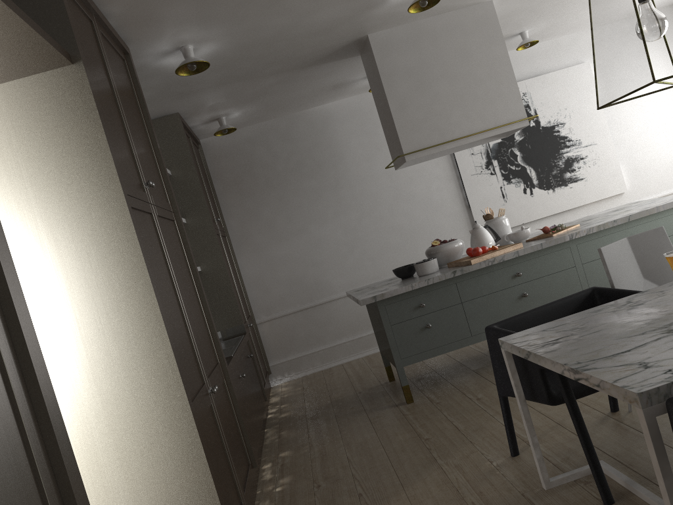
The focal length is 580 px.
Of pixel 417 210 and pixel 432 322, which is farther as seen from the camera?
pixel 417 210

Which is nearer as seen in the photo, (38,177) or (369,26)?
(38,177)

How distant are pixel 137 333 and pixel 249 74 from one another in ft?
8.25

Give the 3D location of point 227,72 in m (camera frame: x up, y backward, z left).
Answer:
(1.18, -3.82, 0.72)

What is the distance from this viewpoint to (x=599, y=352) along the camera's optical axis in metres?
1.65

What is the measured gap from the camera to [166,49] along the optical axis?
3.17 meters

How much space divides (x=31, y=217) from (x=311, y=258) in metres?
3.60

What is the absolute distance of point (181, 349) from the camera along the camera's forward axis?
2.26 m

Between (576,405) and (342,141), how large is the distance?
3.93 m

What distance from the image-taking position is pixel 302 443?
3514 mm

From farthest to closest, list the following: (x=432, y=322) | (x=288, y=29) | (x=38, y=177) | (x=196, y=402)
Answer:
(x=432, y=322)
(x=288, y=29)
(x=196, y=402)
(x=38, y=177)

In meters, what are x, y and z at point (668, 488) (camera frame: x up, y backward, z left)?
(-0.53, -1.30, -0.74)

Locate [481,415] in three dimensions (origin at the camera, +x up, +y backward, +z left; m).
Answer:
(-0.86, -3.09, -0.77)

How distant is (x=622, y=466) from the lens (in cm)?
215

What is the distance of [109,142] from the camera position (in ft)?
6.55

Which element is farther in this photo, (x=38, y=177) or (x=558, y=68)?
(x=558, y=68)

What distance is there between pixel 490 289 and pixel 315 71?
207cm

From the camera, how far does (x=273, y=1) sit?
2.99 meters

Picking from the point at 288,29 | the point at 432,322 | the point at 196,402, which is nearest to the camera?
the point at 196,402

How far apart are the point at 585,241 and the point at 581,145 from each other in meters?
2.27

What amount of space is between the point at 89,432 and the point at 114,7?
179cm

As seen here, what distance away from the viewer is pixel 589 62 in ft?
18.6

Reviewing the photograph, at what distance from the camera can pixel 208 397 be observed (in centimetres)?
242
